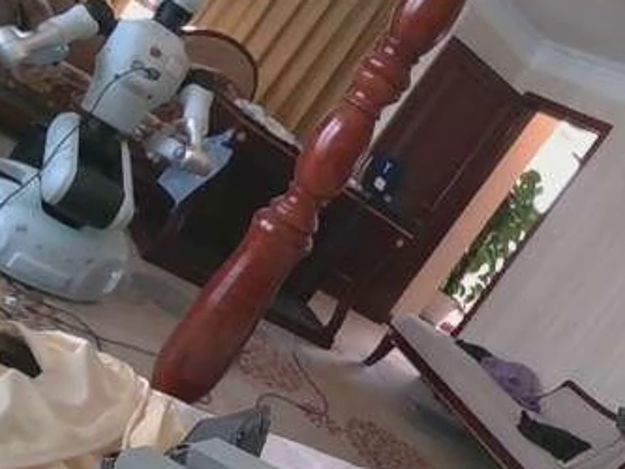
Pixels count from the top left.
[INFO] pixel (213, 25) vs pixel (68, 295) nearer: Pixel (68, 295)
[INFO] pixel (577, 355) z distance from camera: 13.4 ft
[INFO] distance between pixel (122, 342) and pixel (213, 25): 10.5 ft
[INFO] closer: pixel (122, 342) or pixel (554, 340): Pixel (122, 342)
[INFO] pixel (487, 379) distance from viewpoint: 12.4 ft
[INFO] depth reading for pixel (256, 0): 17.2 ft
